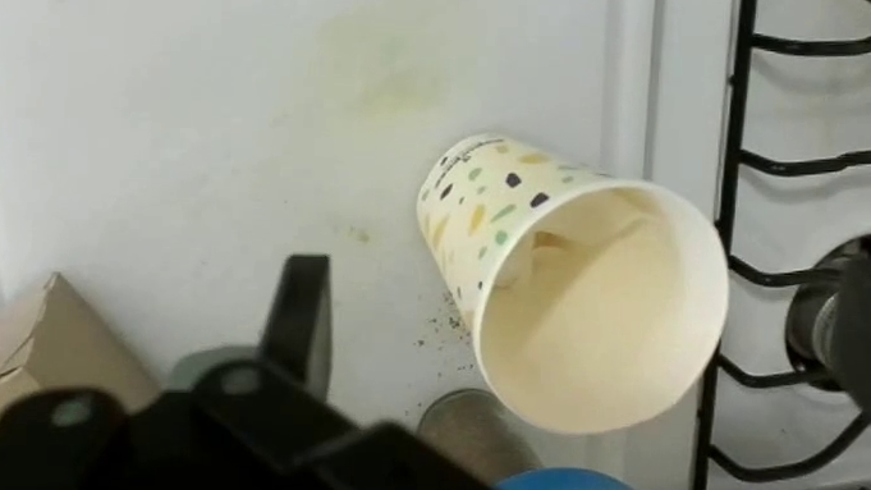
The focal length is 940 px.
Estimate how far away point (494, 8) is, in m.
0.37
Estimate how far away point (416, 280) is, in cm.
39.5
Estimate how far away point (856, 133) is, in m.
0.50
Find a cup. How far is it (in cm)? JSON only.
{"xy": [580, 257], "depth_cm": 37.2}
